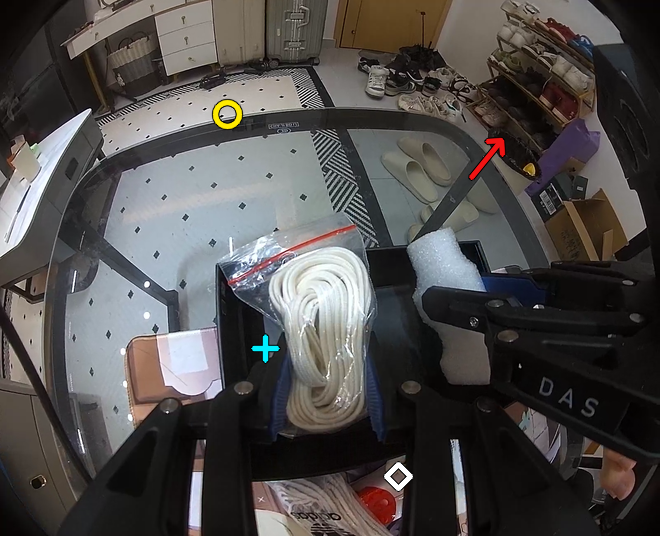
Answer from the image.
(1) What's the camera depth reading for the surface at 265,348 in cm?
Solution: 18.1 cm
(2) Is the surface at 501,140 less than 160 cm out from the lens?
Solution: yes
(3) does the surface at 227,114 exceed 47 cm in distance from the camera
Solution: yes
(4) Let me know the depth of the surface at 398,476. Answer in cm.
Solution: 13.5 cm
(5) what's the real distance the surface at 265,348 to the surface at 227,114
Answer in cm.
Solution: 116.1 cm
